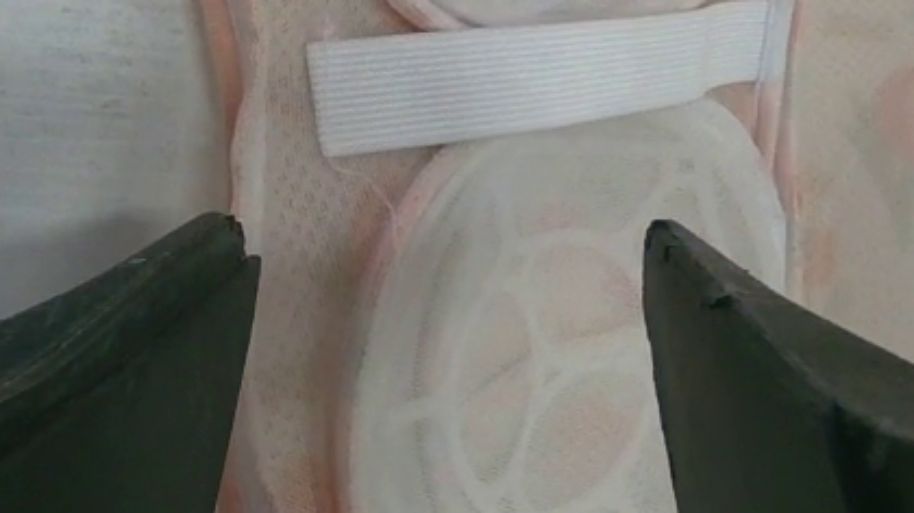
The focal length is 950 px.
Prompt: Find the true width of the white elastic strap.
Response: 2.2 cm

